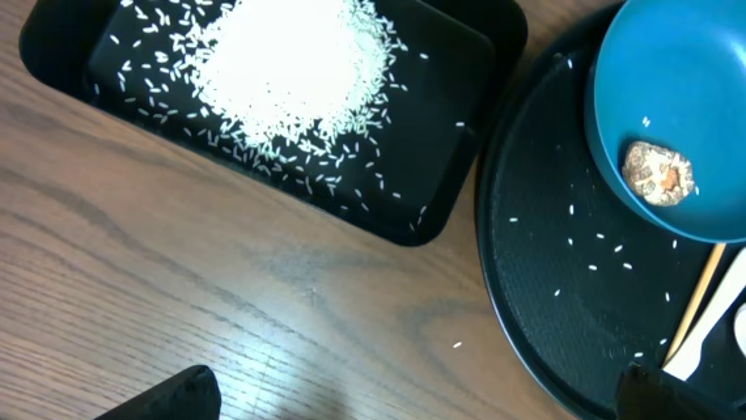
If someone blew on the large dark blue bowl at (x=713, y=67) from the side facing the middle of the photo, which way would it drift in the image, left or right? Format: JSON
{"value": "right"}
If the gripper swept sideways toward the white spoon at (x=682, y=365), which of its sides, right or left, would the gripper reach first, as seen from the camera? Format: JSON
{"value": "left"}
